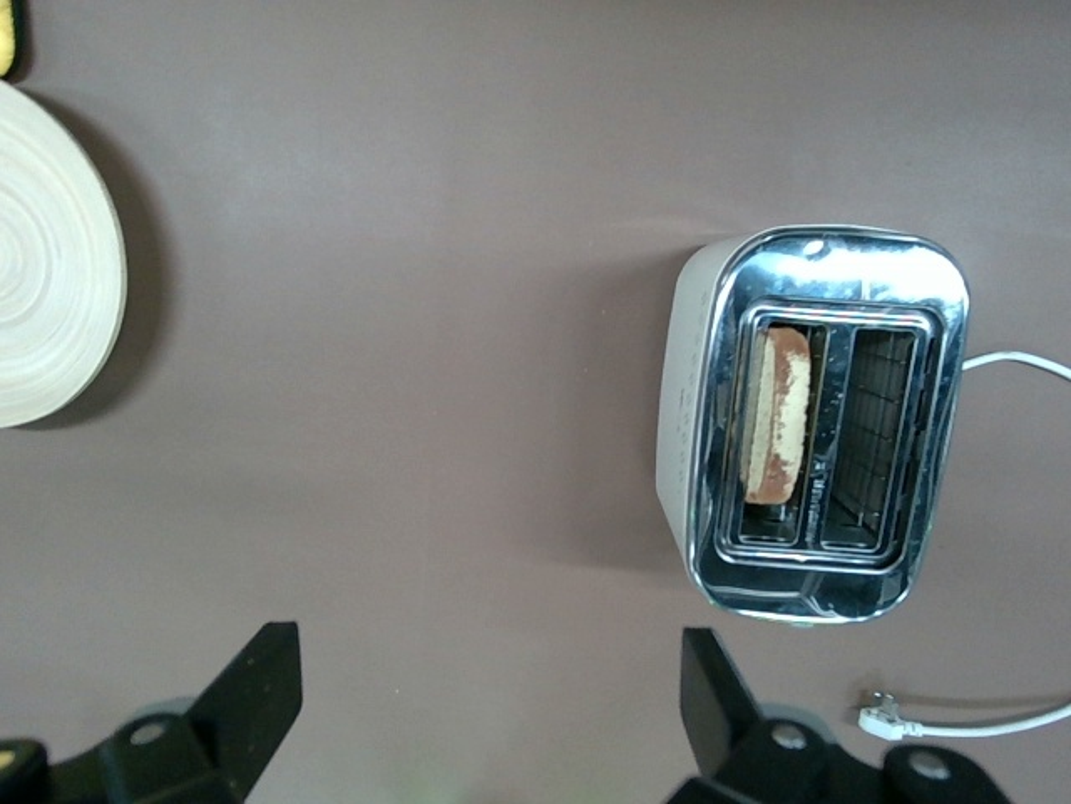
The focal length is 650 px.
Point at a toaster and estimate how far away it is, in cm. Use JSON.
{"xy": [876, 297], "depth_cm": 37.2}
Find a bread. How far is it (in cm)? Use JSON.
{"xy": [778, 384], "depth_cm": 35.6}
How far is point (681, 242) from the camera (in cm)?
54.5
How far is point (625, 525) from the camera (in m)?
0.596
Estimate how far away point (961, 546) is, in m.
0.585
